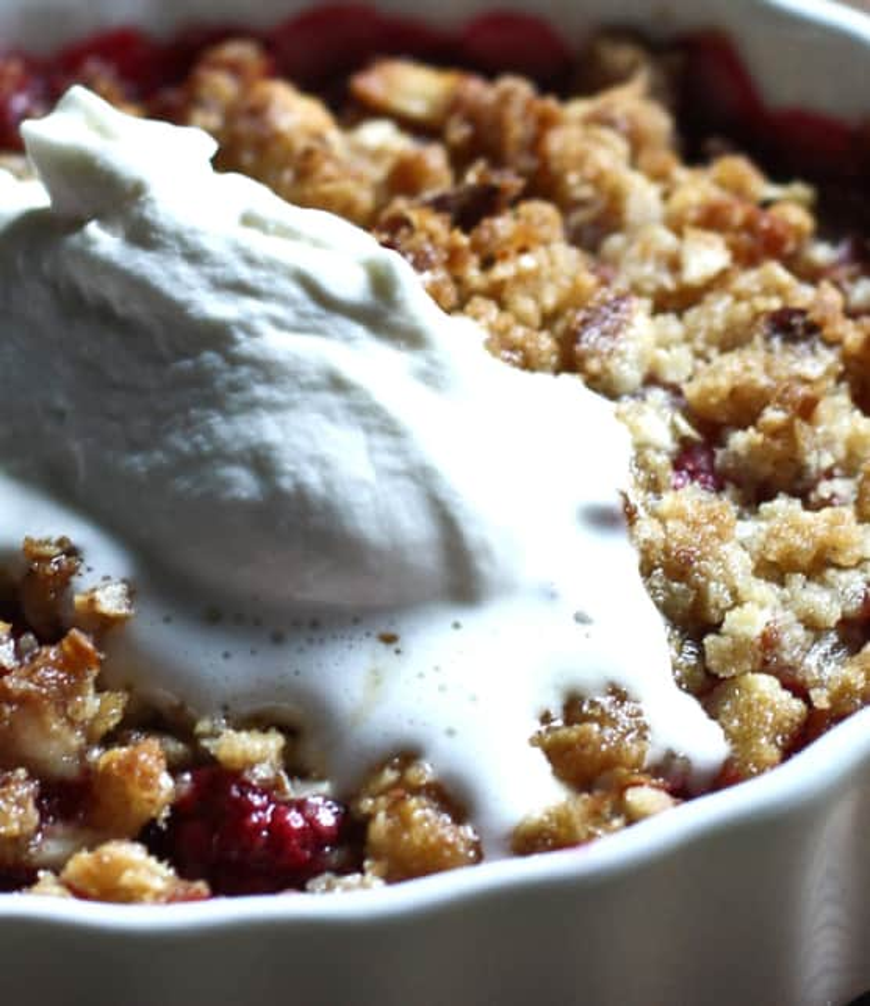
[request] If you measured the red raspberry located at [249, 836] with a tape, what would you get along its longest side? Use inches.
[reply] 0.8 inches
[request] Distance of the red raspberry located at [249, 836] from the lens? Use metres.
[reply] 0.299 metres
